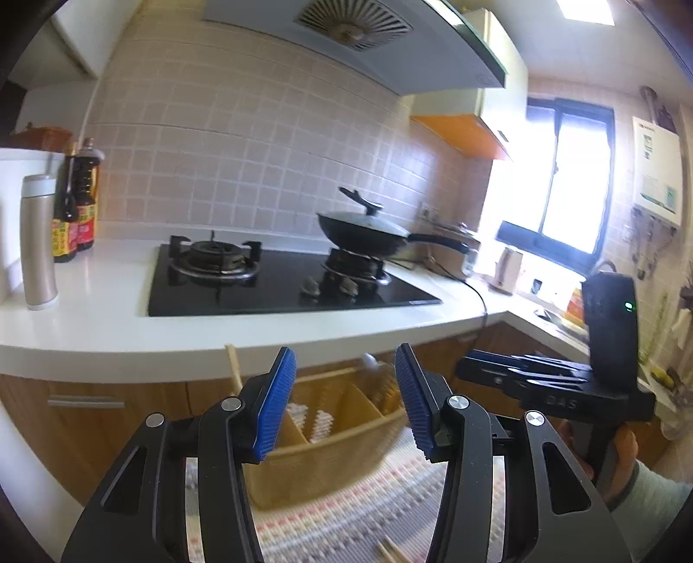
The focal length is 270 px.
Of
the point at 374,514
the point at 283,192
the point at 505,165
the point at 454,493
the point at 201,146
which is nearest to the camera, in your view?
the point at 454,493

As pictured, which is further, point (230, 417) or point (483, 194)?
point (483, 194)

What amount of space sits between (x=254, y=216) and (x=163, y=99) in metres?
0.53

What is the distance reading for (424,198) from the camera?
128.8cm

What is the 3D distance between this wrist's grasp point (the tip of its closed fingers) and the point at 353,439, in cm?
12.2

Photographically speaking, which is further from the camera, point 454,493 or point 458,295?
point 458,295

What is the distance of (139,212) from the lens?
2.009ft

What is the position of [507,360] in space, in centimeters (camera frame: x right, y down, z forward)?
(14.1, 6.5, 19.7)

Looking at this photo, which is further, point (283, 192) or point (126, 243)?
point (283, 192)

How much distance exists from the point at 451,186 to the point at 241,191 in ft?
3.79

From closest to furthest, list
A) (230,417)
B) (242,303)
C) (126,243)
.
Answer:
1. (230,417)
2. (242,303)
3. (126,243)

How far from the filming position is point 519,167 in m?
1.35

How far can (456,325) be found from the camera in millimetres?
661

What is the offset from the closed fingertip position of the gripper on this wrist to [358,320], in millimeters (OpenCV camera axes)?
(23, 29, 370)

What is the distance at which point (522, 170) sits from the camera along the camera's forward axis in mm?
1346

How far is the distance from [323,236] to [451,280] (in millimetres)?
591

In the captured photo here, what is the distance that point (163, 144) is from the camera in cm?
57.5

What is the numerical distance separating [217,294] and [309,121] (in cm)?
71.6

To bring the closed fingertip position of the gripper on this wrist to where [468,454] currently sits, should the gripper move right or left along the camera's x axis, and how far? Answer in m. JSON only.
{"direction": "right", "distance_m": 0.032}

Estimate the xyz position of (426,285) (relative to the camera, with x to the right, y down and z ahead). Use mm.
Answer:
(285, -5, 923)

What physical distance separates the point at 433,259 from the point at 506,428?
4.030 ft

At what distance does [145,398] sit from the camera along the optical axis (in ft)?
0.87

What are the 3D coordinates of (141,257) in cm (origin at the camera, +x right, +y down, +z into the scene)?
(-50.2, -7.3, 50.7)

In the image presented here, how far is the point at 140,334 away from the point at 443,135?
1.44m

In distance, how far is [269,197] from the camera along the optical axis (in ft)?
2.82

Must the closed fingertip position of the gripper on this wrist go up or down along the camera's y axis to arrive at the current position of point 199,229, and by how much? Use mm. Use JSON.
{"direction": "up", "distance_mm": 219}

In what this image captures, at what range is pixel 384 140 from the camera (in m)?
1.02
